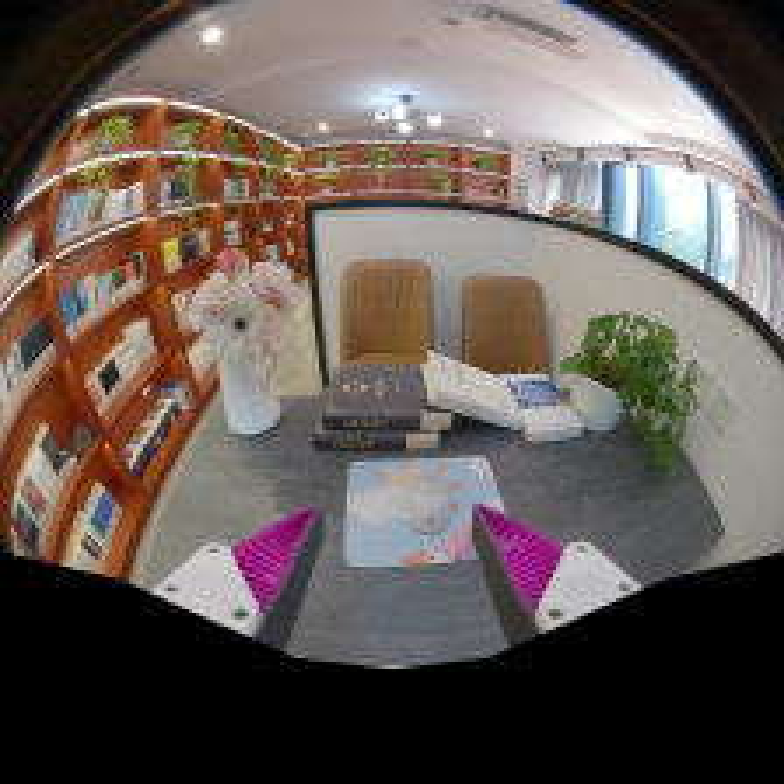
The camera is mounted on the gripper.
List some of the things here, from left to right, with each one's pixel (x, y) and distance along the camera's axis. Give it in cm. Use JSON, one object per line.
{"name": "pink flower", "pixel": [229, 260], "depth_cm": 38.6}
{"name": "white flower vase", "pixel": [250, 404], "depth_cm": 56.7}
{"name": "pink flower", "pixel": [274, 285], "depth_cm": 42.6}
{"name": "green potted plant", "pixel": [327, 159], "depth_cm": 343.6}
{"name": "black hardcover book", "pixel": [365, 397], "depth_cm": 59.3}
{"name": "light blue mouse pad", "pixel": [376, 533], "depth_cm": 42.3}
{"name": "green potted plant", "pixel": [379, 159], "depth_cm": 345.4}
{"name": "brown leather chair", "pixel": [383, 306], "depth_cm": 136.1}
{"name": "white computer mouse", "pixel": [428, 495], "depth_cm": 46.4}
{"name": "green potted plant", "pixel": [432, 155], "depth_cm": 339.8}
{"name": "green potted plant", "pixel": [484, 162], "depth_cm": 337.3}
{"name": "brown leather chair", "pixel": [502, 316], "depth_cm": 115.7}
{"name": "white flower vase", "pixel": [596, 404], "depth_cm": 54.7}

